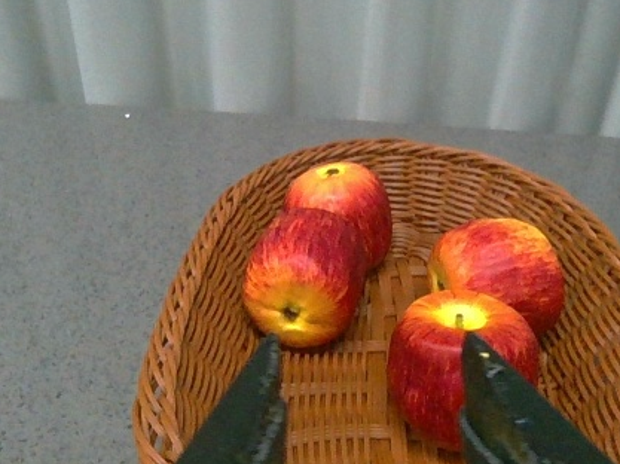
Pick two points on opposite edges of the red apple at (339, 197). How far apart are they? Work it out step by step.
True size: about 6.7 cm
Edges: (304, 172), (391, 235)
Apparent size = sqrt((391 - 304)^2 + (235 - 172)^2) = 107 px
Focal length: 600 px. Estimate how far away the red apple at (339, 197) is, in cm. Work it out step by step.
Distance from the camera = focal length * true size / apparent size = 600 * 6.7 / 107 = 37.6 cm
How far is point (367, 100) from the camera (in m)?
0.640
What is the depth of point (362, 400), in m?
0.308
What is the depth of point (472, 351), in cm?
9.0
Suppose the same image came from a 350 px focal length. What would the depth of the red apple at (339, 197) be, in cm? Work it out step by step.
Distance from the camera = focal length * true size / apparent size = 350 * 6.7 / 107 = 21.9 cm
